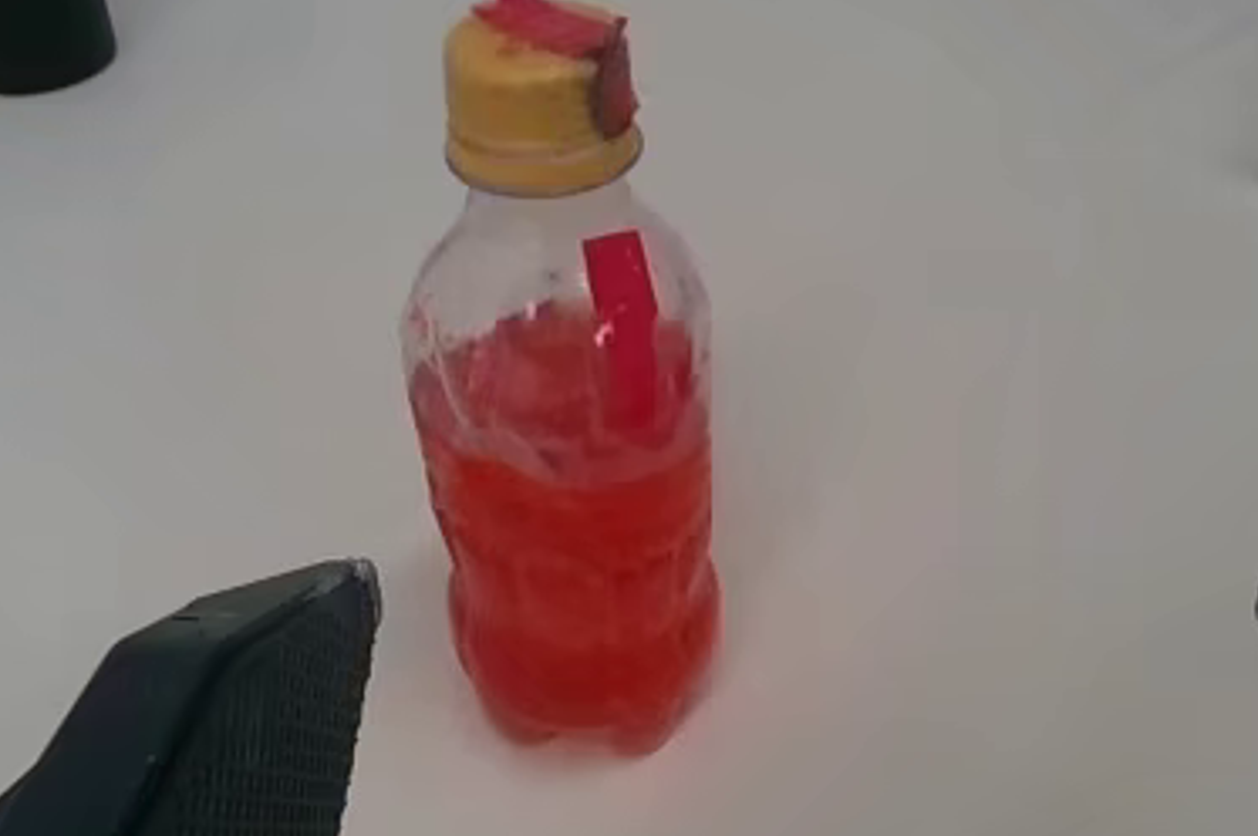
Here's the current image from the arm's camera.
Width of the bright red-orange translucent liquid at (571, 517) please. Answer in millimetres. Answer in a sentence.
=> The estimated width of the bright red-orange translucent liquid at (571, 517) is 50 mm.
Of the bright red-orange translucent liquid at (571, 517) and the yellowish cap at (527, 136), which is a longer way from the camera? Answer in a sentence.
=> Between the bright red-orange translucent liquid at (571, 517) and the yellowish cap at (527, 136), the more distant from the lens is the bright red-orange translucent liquid.
